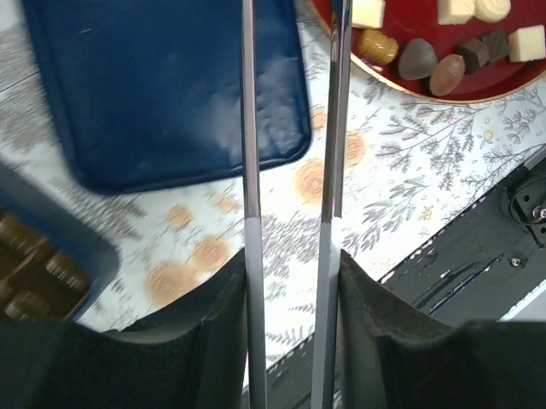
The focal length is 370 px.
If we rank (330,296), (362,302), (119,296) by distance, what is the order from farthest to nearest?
(119,296) > (330,296) > (362,302)

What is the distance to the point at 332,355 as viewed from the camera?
0.111 meters

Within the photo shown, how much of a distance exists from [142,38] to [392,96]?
205 mm

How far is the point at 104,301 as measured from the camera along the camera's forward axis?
29.8 cm

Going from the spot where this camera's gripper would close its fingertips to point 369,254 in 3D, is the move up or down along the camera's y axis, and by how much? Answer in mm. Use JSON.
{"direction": "down", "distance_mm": 25}

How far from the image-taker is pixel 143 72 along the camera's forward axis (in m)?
0.281

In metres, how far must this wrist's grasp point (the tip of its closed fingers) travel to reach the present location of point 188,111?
0.184

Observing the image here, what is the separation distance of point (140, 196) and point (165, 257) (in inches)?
2.06

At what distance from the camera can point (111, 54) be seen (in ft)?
0.907

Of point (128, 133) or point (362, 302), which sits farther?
point (128, 133)

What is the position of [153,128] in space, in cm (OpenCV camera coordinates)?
(-9.0, -5.8, 28.7)

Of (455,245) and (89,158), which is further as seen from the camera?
(455,245)

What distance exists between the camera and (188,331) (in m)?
0.067

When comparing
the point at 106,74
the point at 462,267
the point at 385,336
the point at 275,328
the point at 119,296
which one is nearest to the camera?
the point at 385,336

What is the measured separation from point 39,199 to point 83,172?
34 mm

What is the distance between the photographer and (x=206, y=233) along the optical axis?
0.303 metres

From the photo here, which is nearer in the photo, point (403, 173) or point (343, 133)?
point (343, 133)

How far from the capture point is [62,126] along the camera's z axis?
277 mm

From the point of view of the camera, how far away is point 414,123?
0.319 metres

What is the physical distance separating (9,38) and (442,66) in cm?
32.3

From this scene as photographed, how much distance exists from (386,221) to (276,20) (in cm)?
19.2

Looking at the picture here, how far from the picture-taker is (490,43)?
300 millimetres

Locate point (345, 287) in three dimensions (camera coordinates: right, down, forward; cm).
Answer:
(2.1, 2.4, 10.4)

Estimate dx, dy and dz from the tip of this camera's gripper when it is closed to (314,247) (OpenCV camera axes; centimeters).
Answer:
(2.8, 1.7, 17.0)

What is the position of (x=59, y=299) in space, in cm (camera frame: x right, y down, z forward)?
(-14.6, 6.5, 26.0)

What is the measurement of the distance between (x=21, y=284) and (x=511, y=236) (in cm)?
41.3

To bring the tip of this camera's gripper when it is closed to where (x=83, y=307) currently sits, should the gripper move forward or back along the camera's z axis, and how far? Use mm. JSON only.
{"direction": "forward", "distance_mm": 93}
